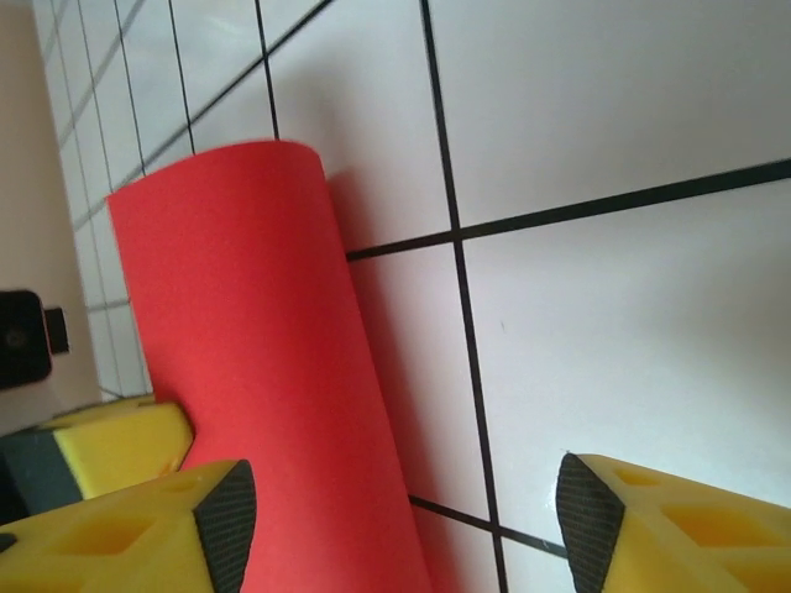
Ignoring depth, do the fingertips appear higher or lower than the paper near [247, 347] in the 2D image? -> lower
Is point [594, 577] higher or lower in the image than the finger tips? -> lower
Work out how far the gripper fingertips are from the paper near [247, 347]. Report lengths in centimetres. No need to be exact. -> 9 cm
